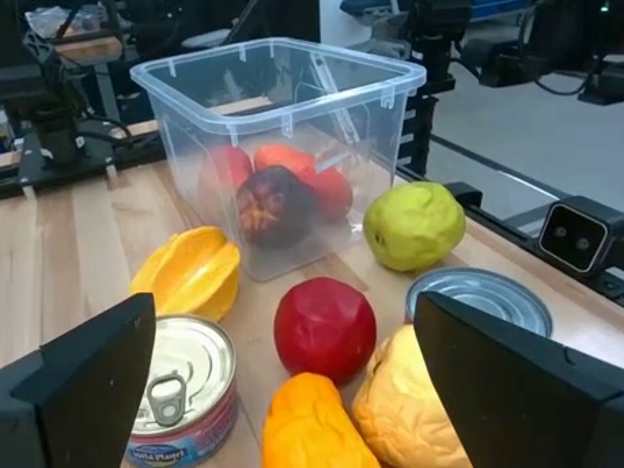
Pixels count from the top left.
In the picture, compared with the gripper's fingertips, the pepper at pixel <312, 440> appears lower.
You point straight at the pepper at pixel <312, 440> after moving 1.7 centimetres to the right and 10.7 centimetres down.
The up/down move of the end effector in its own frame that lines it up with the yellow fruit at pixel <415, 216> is 5.1 centimetres down.
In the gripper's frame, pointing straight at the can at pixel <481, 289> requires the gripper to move down.
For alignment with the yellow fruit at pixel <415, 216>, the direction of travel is right.
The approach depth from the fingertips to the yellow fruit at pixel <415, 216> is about 21.9 centimetres.
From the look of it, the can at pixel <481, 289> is 29.9 centimetres from the camera.
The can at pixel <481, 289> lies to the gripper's right.
